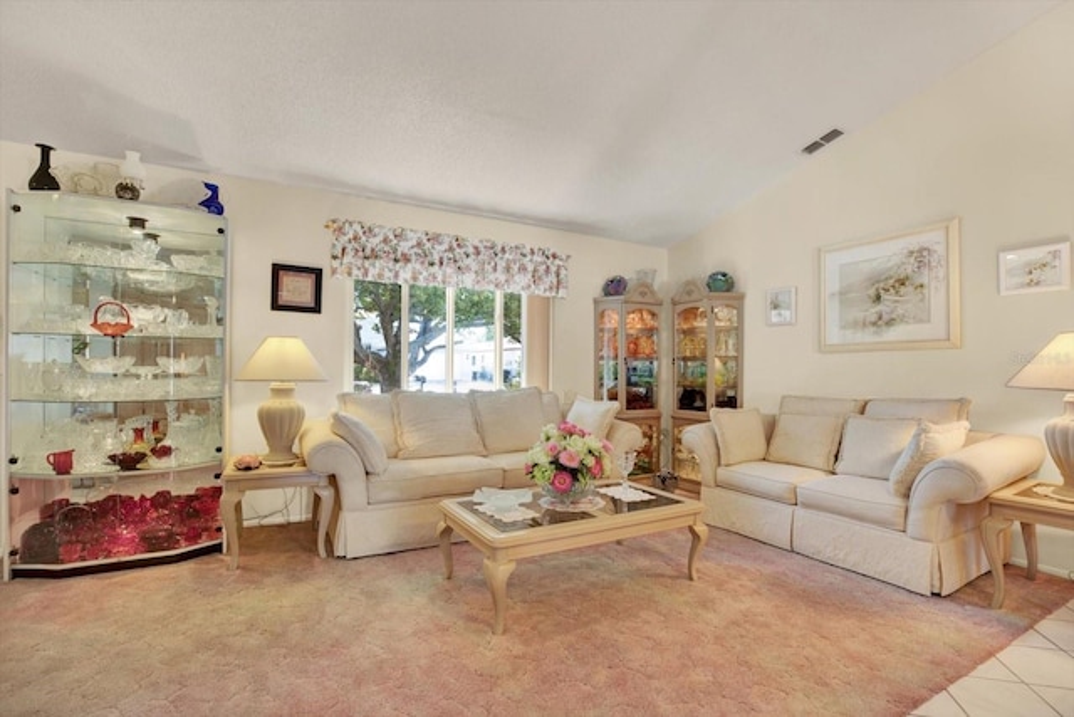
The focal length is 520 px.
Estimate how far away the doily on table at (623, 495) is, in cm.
292.7
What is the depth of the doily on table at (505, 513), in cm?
253.3
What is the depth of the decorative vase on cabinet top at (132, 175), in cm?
300.8
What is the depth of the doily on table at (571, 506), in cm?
263.2
